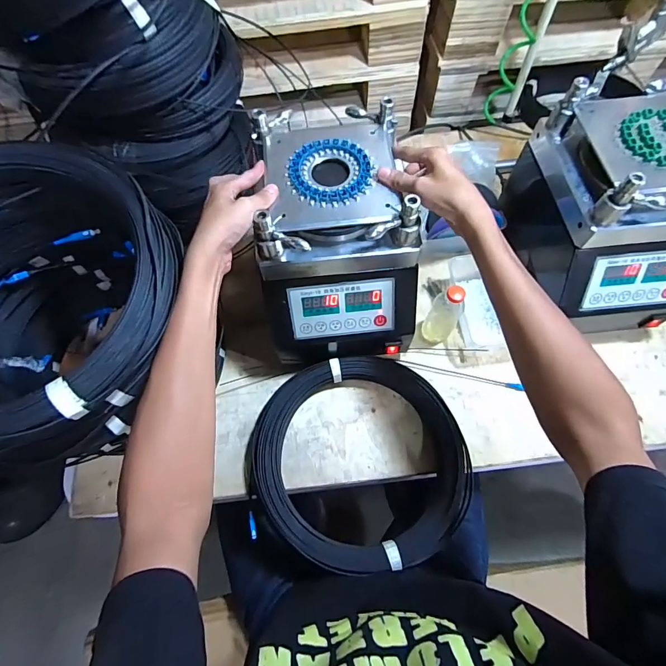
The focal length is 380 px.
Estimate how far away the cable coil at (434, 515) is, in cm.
58.0
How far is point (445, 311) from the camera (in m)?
0.60
